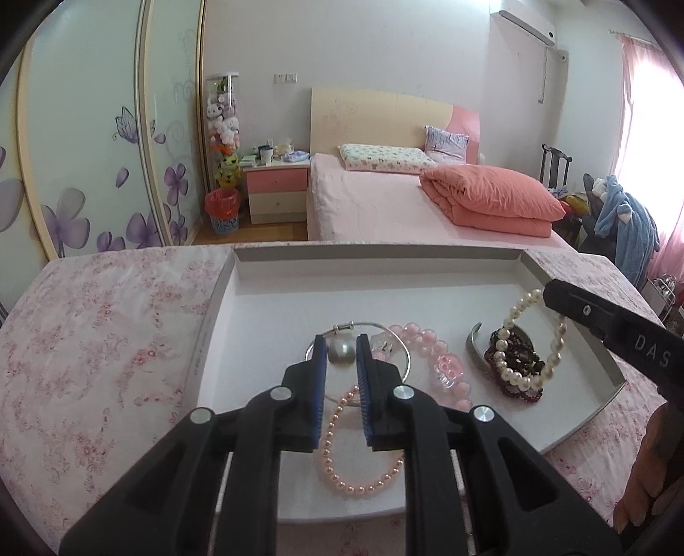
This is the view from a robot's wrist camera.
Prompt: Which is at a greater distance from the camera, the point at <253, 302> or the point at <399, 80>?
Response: The point at <399, 80>.

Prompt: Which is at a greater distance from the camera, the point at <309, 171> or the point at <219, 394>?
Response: The point at <309, 171>.

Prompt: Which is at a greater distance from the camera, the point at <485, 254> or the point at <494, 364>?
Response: The point at <485, 254>.

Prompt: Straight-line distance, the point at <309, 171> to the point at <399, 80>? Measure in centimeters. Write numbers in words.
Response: One hundred eleven centimetres.

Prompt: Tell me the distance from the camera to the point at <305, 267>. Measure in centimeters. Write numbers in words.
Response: Twenty-four centimetres.

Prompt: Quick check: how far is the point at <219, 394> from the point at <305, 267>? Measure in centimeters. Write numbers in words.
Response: Thirteen centimetres.

